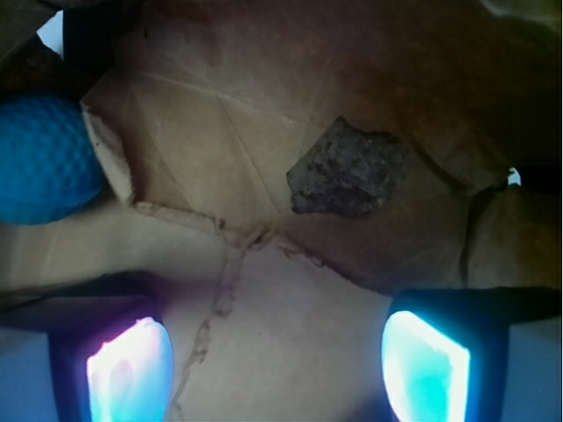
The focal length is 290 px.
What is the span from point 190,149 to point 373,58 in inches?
2.80

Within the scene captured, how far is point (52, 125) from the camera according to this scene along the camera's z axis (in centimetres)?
7.4

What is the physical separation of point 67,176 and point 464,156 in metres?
0.128

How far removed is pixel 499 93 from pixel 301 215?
74mm

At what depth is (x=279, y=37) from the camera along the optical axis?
9.8 cm

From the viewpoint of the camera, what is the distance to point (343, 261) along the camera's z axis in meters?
0.103

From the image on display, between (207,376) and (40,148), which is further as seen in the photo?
(207,376)

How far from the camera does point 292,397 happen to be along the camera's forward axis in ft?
0.338

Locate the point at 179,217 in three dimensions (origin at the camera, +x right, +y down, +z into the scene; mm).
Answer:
(-29, 1, 95)

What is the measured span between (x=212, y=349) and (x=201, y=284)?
24 millimetres

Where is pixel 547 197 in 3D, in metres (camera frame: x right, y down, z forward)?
(0.092, -0.006, 0.087)

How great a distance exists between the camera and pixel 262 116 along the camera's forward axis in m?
0.109

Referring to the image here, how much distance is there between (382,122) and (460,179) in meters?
0.036

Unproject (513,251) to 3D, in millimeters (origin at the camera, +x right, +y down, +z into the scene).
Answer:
(89, 13, 98)

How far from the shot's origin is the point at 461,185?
0.106 m

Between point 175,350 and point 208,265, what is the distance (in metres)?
0.033

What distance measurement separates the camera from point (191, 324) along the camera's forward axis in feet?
0.336

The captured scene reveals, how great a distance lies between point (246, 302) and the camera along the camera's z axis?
0.104 m

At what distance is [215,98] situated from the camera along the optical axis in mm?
107
